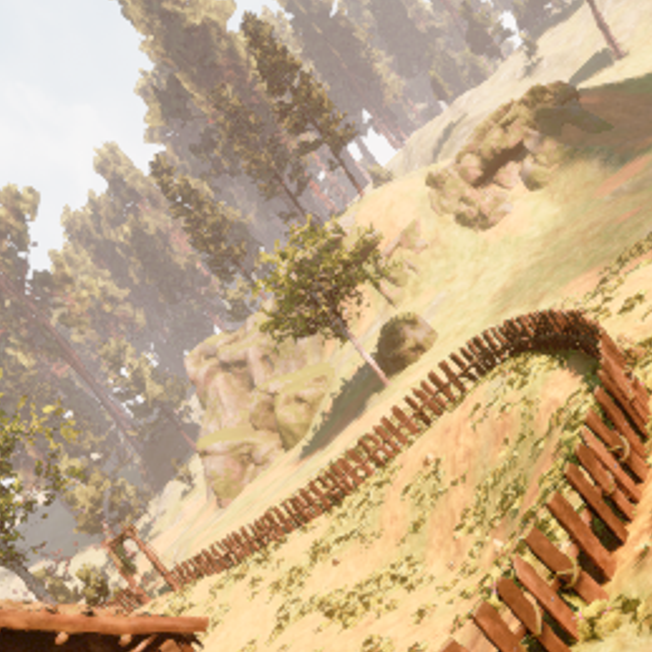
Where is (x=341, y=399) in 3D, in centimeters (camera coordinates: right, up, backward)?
(109, -521, -5307)

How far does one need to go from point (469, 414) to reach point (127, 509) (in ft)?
204

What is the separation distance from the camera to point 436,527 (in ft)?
70.9

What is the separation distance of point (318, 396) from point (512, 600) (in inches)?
1967

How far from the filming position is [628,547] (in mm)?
9596

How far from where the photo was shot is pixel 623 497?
33.4 feet

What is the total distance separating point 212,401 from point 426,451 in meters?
51.0

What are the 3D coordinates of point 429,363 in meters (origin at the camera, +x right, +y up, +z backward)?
(5.77, -2.42, -44.45)

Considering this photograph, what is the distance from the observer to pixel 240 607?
95.5 ft

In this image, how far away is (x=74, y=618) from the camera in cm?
1483

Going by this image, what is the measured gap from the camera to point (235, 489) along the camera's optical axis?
6040 cm

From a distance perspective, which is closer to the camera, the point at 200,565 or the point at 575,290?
the point at 200,565

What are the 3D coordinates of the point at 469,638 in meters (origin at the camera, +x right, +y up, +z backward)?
(2.70, -5.90, -14.20)

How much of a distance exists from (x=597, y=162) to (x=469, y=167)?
1006 cm

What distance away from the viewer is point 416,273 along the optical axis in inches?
2301

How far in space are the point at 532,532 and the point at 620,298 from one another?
11938mm

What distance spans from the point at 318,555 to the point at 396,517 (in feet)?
15.2

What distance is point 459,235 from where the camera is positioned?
57773 mm

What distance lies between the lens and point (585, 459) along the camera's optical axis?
33.0 ft
